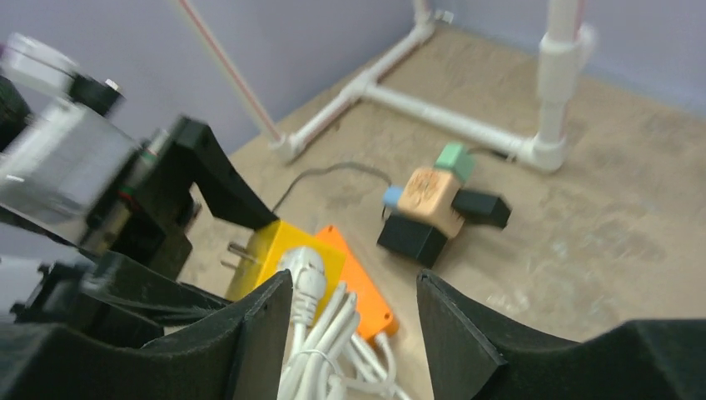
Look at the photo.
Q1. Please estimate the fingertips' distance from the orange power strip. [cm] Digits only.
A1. 26.2

